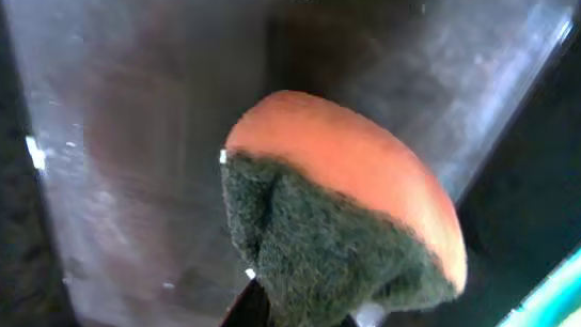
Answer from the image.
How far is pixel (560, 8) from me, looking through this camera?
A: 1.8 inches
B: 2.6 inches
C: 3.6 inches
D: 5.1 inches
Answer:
C
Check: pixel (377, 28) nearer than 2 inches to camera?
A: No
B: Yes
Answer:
A
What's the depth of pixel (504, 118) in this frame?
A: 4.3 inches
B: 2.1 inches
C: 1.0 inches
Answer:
A
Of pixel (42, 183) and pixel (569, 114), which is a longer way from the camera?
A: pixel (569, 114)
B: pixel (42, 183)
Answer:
B
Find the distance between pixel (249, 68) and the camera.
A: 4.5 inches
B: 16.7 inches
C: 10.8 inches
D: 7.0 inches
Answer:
A
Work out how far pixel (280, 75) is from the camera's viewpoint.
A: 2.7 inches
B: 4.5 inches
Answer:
B
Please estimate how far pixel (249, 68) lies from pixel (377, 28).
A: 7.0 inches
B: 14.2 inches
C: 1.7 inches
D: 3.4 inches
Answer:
C
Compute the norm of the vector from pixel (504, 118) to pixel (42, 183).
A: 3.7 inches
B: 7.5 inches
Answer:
B
